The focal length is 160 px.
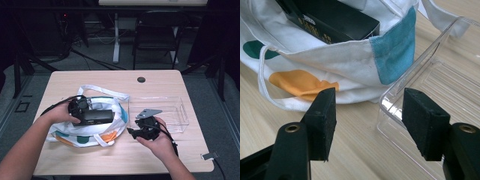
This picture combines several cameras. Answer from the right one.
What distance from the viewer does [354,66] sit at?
0.177m

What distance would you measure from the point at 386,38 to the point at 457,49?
178 millimetres

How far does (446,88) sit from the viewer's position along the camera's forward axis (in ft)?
0.774

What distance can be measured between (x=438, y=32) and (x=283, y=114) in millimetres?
289

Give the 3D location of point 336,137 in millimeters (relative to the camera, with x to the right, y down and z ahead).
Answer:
(-30, 61, 207)

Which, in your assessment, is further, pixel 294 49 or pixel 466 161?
pixel 294 49

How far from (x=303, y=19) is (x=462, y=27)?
234mm

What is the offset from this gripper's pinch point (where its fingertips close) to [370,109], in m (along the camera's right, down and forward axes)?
(0.008, 0.020, 0.112)

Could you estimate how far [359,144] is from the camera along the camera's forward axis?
7.97 inches

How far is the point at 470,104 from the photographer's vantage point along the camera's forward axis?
0.733 ft

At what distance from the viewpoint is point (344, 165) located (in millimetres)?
191

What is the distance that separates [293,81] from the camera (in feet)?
0.704

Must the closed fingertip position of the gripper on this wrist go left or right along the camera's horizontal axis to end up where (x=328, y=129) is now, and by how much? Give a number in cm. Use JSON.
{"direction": "left", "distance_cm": 2.1}

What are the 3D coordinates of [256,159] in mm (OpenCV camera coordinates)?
(-42, 28, 64)

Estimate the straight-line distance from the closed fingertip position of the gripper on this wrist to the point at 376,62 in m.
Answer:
0.065

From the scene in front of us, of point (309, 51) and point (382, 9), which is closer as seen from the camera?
point (309, 51)

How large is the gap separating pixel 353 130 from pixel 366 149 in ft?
0.095

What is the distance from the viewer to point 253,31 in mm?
224

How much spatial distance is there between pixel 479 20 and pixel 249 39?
405mm

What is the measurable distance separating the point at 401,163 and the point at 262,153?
164 mm

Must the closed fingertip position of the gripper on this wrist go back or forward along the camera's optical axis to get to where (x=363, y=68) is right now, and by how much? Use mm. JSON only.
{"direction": "forward", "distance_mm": 63}

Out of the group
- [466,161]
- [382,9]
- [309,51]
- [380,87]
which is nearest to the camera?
[466,161]

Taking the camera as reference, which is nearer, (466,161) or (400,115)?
(466,161)

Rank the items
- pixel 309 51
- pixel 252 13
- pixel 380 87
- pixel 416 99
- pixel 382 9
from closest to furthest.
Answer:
pixel 416 99, pixel 309 51, pixel 380 87, pixel 382 9, pixel 252 13

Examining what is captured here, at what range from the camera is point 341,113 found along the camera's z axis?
0.730 feet

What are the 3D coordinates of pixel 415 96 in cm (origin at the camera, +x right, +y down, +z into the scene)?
(3.0, 0.3, 8.9)

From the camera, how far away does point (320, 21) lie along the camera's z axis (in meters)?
0.231
